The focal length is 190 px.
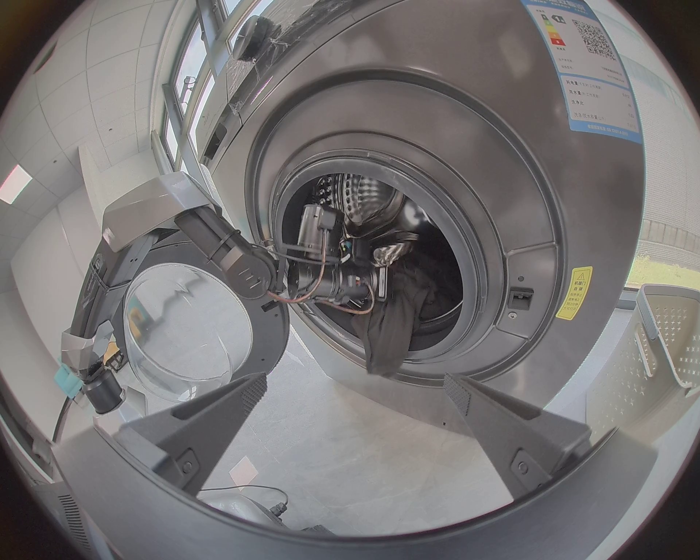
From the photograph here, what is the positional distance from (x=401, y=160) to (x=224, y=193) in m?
0.353

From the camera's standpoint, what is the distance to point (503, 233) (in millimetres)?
120

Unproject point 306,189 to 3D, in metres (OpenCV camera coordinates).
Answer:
(-0.059, -0.119, 0.233)

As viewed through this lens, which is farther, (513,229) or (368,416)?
(368,416)

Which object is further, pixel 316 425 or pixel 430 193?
pixel 316 425

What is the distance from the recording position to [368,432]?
447 millimetres

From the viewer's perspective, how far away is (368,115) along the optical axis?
0.121 m

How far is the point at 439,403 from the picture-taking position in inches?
12.43

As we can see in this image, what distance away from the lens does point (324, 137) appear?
15.5 centimetres

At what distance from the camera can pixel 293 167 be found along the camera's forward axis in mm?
198

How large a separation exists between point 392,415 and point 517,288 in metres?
0.515

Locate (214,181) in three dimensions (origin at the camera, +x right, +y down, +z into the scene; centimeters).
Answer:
(-28.4, -20.5, 31.5)

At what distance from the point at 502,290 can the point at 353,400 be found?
1.883ft

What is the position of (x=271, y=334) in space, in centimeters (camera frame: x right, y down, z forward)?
(-17.3, 11.9, 38.6)

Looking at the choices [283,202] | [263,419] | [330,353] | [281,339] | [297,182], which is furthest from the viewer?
[263,419]

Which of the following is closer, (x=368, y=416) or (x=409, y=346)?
(x=409, y=346)

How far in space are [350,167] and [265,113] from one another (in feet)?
0.418

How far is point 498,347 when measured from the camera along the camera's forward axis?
0.582 feet

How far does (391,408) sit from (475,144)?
0.609m

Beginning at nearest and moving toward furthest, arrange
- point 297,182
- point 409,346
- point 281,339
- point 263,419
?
1. point 297,182
2. point 409,346
3. point 281,339
4. point 263,419

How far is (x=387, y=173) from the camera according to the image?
0.144 m

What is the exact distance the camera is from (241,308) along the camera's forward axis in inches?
13.52

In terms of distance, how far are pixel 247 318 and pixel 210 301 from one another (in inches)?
3.19
